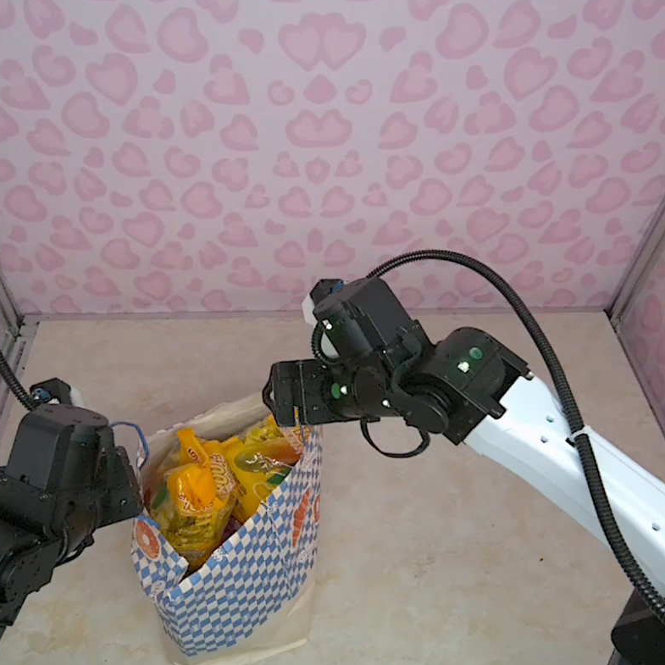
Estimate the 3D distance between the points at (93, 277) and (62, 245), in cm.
8.7
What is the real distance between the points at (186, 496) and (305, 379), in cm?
18.8
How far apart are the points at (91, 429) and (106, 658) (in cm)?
48.8
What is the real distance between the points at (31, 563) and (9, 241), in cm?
83.0
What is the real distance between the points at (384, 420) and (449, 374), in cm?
60.9
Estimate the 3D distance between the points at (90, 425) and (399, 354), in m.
0.254
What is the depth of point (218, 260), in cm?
116.5
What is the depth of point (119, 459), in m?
0.592
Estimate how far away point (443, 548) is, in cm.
93.3
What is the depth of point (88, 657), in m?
0.836
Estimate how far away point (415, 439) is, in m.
1.053
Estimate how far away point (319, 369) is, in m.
0.634
